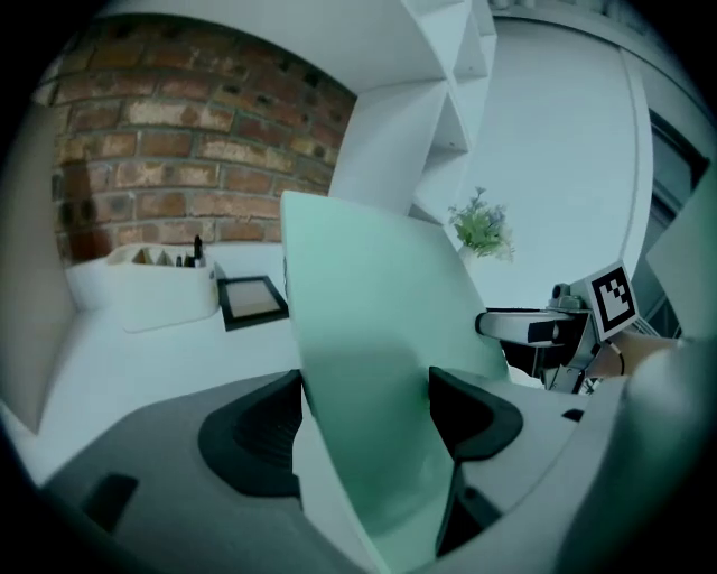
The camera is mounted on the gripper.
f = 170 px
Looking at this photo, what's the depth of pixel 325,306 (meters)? 0.077 meters
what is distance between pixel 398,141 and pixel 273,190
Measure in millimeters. 306 millimeters
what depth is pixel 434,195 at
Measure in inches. 18.7 inches
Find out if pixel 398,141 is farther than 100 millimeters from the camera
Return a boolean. True
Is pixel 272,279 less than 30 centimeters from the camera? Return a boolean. False
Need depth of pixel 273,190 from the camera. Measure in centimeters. 35.7 centimeters
